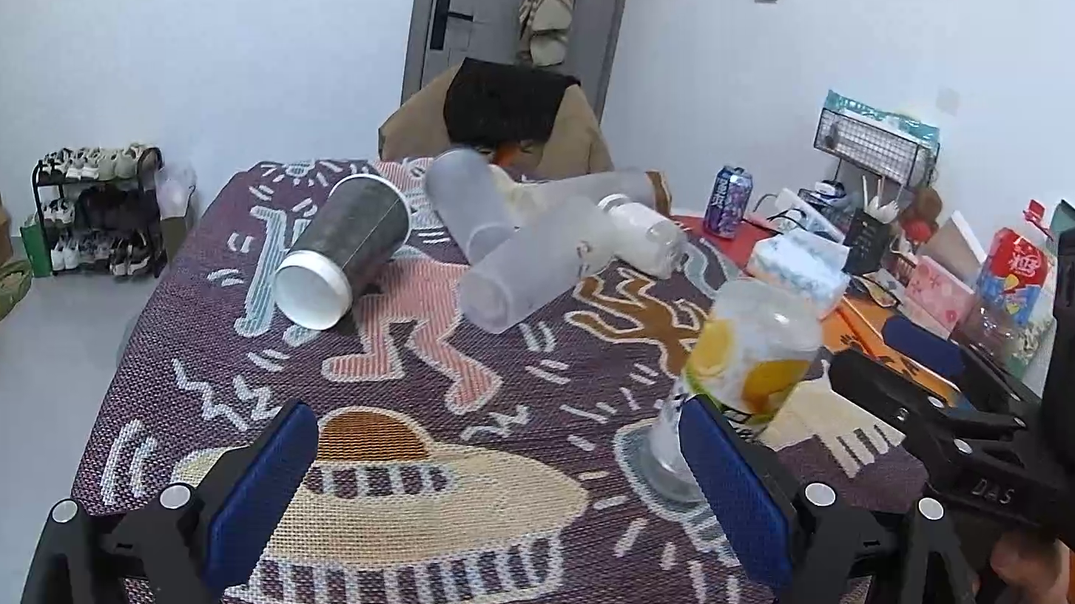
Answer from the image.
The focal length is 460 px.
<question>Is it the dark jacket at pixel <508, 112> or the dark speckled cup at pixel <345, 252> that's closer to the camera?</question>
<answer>The dark speckled cup.</answer>
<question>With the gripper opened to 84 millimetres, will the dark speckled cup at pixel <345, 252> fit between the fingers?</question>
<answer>Yes.</answer>
